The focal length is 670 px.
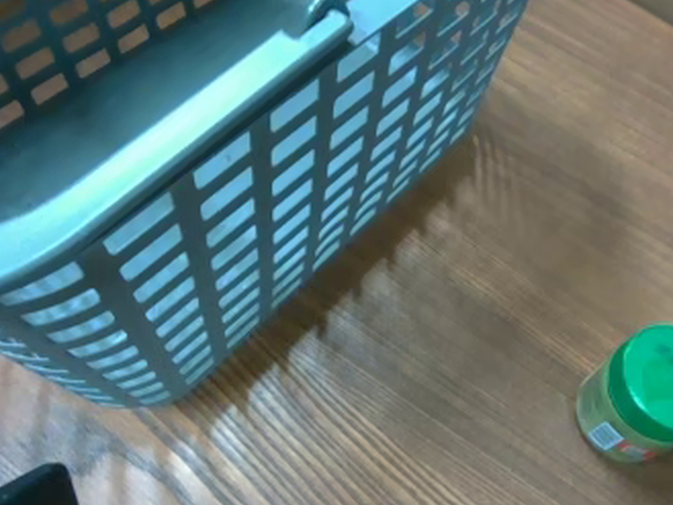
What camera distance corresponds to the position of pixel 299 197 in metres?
0.320

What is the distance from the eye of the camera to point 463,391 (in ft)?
1.446

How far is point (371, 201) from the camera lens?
427 millimetres

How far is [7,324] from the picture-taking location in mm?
241

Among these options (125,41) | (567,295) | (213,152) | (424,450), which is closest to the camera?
(213,152)

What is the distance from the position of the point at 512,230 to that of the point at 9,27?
377mm

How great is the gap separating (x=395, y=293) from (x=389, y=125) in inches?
6.34

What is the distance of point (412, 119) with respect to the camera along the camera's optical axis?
14.53 inches

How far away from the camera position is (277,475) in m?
0.414

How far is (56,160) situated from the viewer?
19.92 inches

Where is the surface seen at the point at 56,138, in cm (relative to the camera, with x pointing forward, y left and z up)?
(51.5, 20.3, 8.4)

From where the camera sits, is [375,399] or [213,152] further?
[375,399]

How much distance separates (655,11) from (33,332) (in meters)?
0.649

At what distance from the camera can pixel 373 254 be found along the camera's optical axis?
493mm

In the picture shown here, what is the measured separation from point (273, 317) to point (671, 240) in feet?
1.046

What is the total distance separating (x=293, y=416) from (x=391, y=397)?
65mm

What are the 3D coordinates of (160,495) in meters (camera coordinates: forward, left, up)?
(0.408, 0.104, -0.146)

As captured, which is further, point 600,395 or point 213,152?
point 600,395

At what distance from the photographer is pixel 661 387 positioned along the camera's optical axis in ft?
1.171

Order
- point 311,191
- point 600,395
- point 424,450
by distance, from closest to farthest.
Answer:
point 311,191 < point 600,395 < point 424,450

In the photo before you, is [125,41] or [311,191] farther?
[125,41]

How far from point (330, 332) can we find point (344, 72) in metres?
0.234

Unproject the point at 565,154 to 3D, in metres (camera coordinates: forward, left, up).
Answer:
(0.546, -0.195, 0.083)
